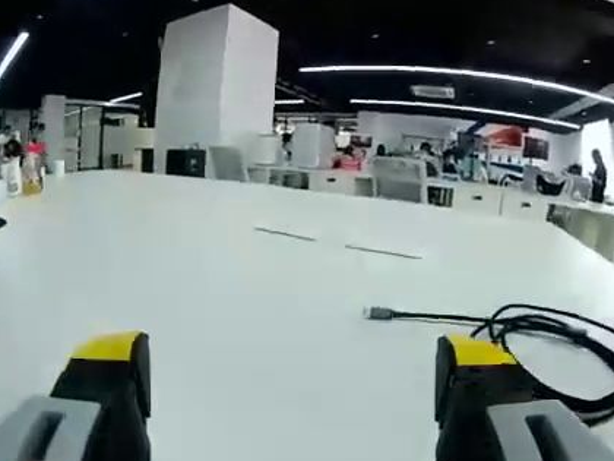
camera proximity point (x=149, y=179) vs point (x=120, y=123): point (x=149, y=179)
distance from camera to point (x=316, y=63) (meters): 4.76
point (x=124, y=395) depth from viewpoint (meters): 0.07
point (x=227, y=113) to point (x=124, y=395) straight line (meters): 3.28
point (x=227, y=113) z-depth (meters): 2.99
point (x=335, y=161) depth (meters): 3.08
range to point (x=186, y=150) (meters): 2.85
